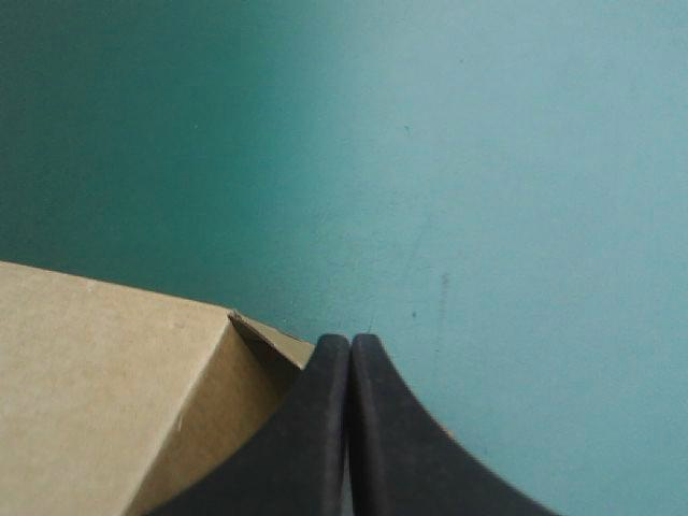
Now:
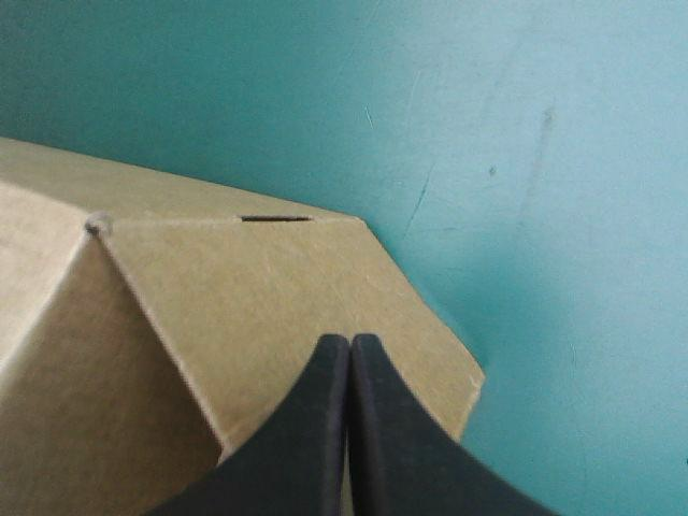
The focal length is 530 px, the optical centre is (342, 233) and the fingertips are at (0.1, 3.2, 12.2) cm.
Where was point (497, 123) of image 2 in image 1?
[413, 283]
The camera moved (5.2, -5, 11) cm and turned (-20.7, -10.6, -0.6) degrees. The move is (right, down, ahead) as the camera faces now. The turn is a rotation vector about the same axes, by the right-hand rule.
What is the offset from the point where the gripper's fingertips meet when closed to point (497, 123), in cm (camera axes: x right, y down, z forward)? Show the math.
Same point in image 1: (413, 283)
Lens distortion: small
Without the rotation = (413, 283) rotated by (20.7, 10.6, 0.6) degrees = (522, 87)
Parallax in y = 87 - 123 = -36 px
Pixels from centre = 87 - 233 = -146 px
Depth = (focal length * move down - pixels from centre * move ahead) / parallax = (530 * (-5) - (-146) * 11) / (-36) = (-2650 - (-1606)) / (-36) = -1044 / (-36) = 29.0 cm
Right of the camera = (x - centre x) * depth / focal length = (497 - 342) * 29.0 / 530 = 8.5 cm
Down from the camera = (y - centre y) * depth / focal length = (123 - 233) * 29.0 / 530 = -6.0 cm
Offset = (right, down, depth) - fingertips = (8.5, -6.0, 29.0) - (0.1, 3.2, 12.2) = (8.4, -9.2, 16.8) cm
Between the fingers? no
